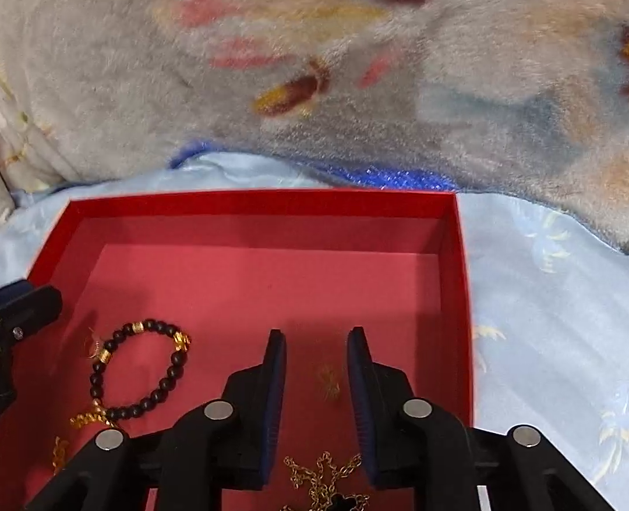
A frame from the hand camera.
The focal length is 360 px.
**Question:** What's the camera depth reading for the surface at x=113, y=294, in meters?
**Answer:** 0.213 m

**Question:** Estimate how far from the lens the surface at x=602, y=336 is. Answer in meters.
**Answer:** 0.136 m

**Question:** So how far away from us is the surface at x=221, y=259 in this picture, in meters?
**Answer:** 0.216 m

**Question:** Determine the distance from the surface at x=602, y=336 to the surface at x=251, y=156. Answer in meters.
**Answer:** 0.232 m

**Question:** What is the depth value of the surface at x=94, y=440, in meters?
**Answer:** 0.062 m

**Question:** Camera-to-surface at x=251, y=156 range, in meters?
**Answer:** 0.225 m

